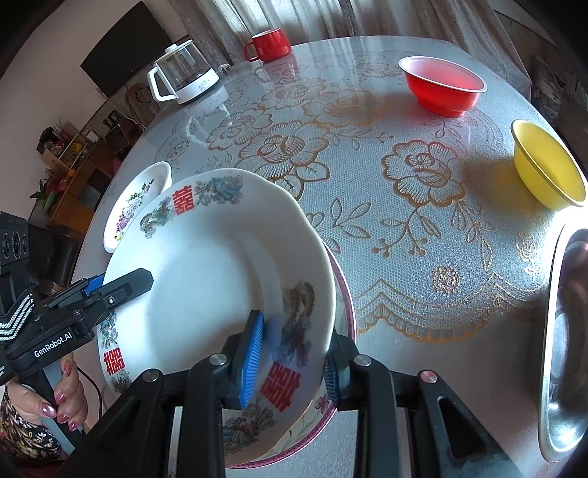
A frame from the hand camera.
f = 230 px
[request] Compare the depth of point (122, 149) and the pink-rimmed plate seen at (346, 316); which is closer to the camera?
1) the pink-rimmed plate seen at (346, 316)
2) point (122, 149)
[reply] 1
[request] How far into the scene is point (293, 335), counting from the camera?
1) 10.5 centimetres
2) 18.0 centimetres
3) 6.1 centimetres
[reply] 1
[request] depth of point (352, 431)
1) 40.4 centimetres
2) 11.0 centimetres
3) 21.1 centimetres
4) 77.6 centimetres
[reply] 2
[request] Distance of point (342, 383) from the lens?
1) 3.6 centimetres
2) 7.0 centimetres
[reply] 2
[request] Distance of point (409, 279) from the lens?
1) 13.9 centimetres
2) 27.2 centimetres
[reply] 1
[request] Is the gap between the camera and point (283, 173) smaller than 30 centimetres?
1) Yes
2) No
[reply] 1
